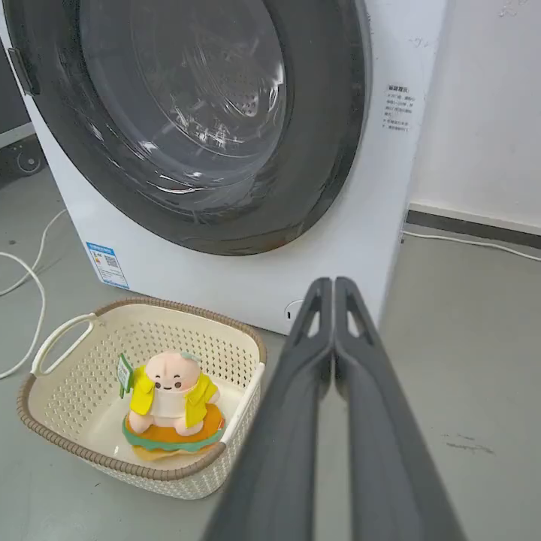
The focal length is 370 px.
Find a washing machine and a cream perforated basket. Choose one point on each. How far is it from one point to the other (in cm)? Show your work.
Washing machine: at (227, 110), depth ≈ 50.2 cm
Cream perforated basket: at (74, 408), depth ≈ 53.7 cm
Offset across the image ≈ 48.8 cm
Depth offset = 53.7 - 50.2 = 3.5 cm
Straight-line distance = sqrt(offset across the image^2 + depth offset^2) = sqrt(48.8^2 + 3.5^2) = 48.9 cm
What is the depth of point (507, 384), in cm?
67.4
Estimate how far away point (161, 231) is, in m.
0.566
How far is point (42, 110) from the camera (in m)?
0.509
